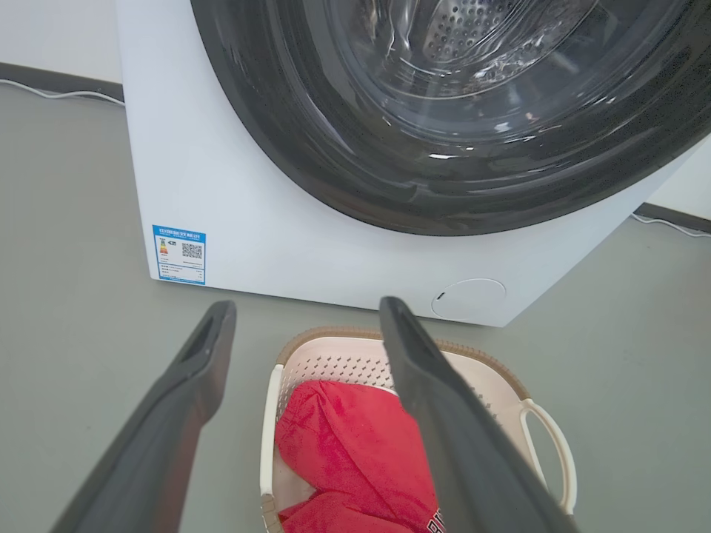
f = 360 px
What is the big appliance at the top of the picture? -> It is a front-loading washing machine.
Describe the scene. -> A gripper with two dark fingers reaches over a light-coloured basket holding red fabric. The basket sits on a grey floor in front of a white front-loading washing machine with a dark round door rim.
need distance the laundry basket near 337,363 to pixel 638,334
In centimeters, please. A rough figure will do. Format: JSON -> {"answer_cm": 66}
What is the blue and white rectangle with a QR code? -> It is a label stuck on the front of the white machine.
